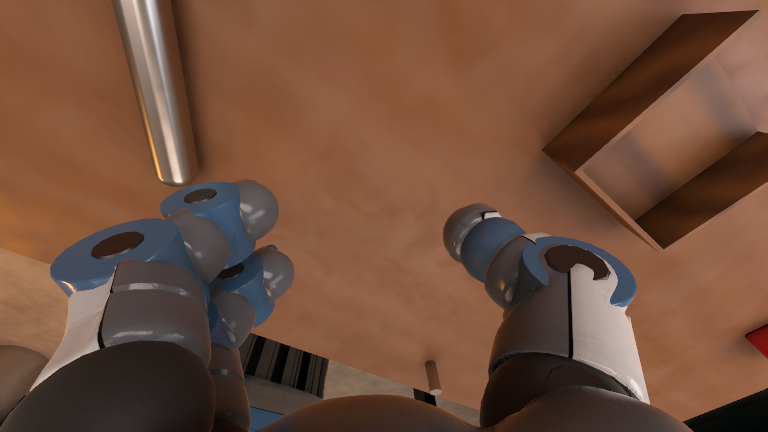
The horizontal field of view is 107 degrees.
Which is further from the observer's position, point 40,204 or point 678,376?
point 678,376

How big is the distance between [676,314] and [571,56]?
0.302 meters

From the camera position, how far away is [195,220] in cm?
7.7

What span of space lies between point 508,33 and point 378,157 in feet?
0.314

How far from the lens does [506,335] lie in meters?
0.065

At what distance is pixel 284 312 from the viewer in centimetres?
25.6

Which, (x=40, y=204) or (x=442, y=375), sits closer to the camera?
(x=40, y=204)

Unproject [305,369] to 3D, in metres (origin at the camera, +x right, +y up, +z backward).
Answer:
(-0.141, -0.275, -0.512)

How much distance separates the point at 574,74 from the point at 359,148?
0.130m

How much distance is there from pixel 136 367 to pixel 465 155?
17.9cm

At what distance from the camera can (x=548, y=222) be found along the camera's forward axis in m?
0.218

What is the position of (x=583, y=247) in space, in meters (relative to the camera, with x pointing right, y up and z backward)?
(0.057, -0.009, -0.082)

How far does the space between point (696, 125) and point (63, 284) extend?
29.3 centimetres

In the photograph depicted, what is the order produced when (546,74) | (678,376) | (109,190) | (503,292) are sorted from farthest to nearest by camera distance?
(678,376)
(109,190)
(546,74)
(503,292)

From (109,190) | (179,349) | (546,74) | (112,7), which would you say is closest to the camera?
(179,349)

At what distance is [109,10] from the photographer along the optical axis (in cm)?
13.5

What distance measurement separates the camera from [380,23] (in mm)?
144

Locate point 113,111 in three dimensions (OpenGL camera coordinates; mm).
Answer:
(-151, 58, -159)

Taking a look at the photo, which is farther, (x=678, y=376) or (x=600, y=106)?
(x=678, y=376)

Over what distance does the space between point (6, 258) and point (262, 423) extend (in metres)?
1.641

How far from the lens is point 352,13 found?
14.1cm

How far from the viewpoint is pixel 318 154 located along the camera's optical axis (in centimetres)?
17.9

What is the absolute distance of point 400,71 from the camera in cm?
15.6
